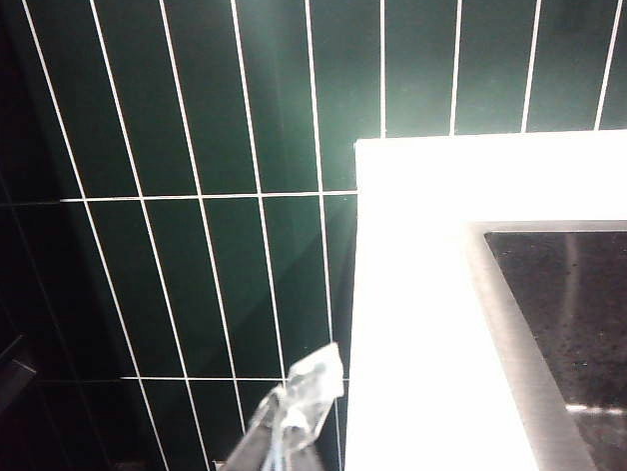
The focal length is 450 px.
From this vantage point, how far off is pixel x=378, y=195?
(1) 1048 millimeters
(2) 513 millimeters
(2) 513 millimeters

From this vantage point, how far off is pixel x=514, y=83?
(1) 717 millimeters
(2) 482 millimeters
(2) 482 millimeters

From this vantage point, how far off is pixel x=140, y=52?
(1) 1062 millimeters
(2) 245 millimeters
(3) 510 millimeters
(3) 510 millimeters

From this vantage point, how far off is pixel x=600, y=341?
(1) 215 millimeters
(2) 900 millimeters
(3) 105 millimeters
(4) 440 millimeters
(4) 440 millimeters

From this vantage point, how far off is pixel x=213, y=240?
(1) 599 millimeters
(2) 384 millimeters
(1) 599 millimeters

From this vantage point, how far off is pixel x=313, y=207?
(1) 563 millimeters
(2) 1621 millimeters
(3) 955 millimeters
(1) 563 millimeters

